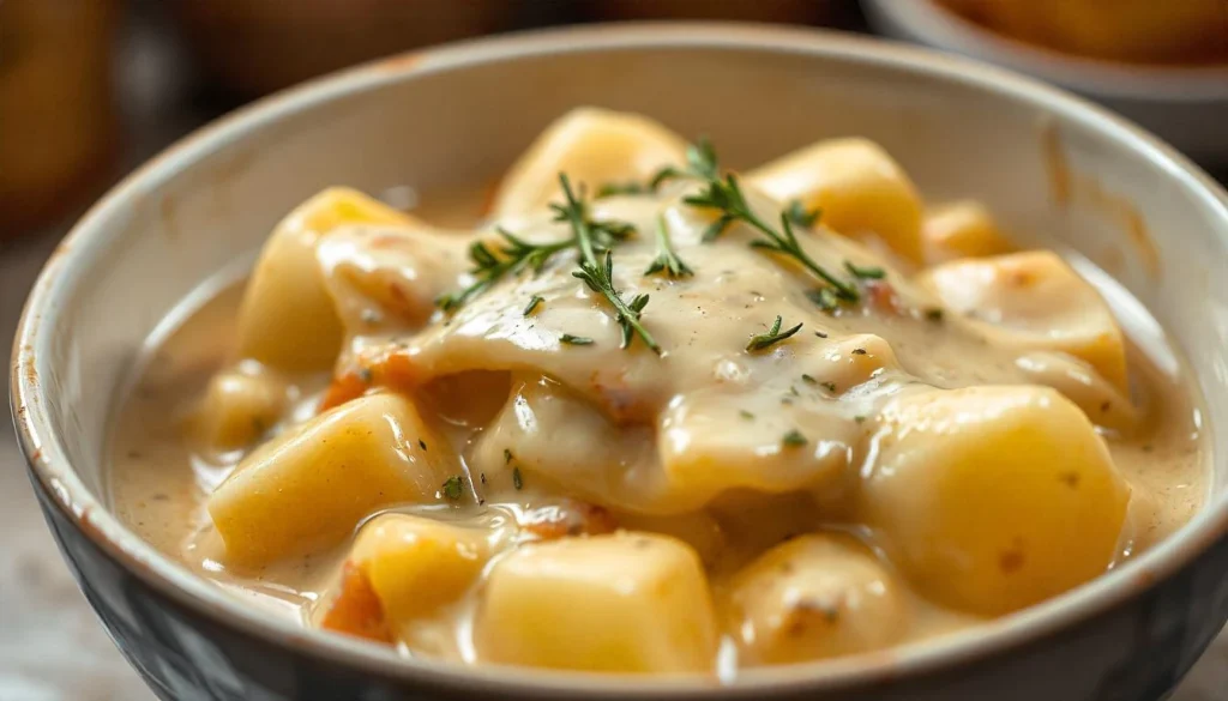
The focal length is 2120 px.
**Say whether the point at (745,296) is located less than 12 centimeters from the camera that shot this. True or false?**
false

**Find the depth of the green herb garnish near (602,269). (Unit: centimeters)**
I'd estimate 24.1 centimeters.

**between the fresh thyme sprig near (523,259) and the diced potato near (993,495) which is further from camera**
The fresh thyme sprig is further.

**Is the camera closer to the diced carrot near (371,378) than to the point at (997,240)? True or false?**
true

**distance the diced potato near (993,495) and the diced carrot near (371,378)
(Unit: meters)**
Around 0.074 meters, point to point.

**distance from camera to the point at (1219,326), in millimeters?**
That's 257 millimeters.

